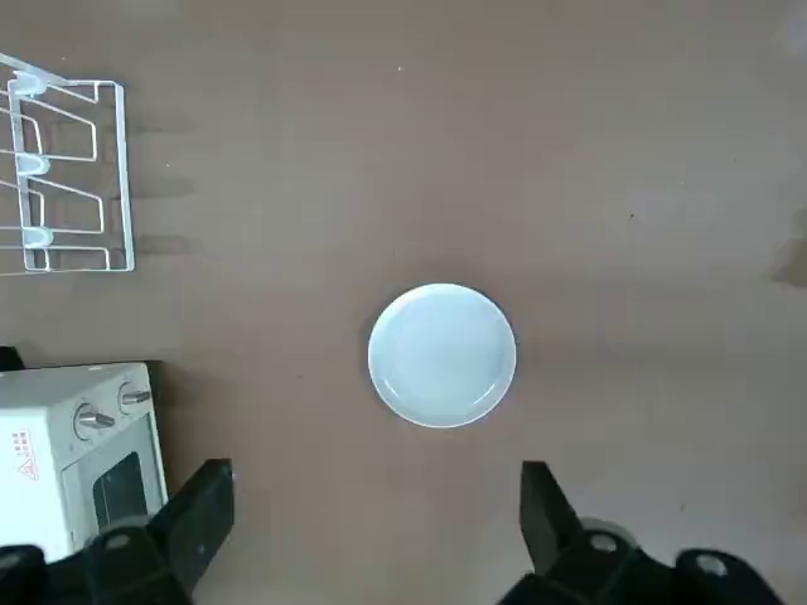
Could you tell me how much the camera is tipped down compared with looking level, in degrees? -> 83°
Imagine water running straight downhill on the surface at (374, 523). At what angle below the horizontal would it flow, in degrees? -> 0°
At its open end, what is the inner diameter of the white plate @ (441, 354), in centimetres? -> 16.9 centimeters
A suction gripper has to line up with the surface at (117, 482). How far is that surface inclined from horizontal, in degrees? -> 89°
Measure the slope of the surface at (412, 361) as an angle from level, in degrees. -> 0°
